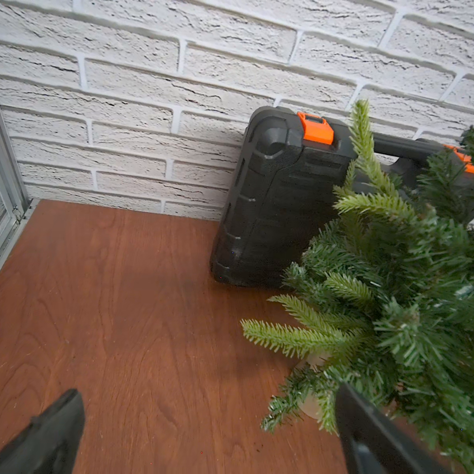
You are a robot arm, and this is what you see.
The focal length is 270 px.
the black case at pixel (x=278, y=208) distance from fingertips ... 28.9 cm
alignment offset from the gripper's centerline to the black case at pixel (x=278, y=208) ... 9.0 cm to the right / 3.2 cm down
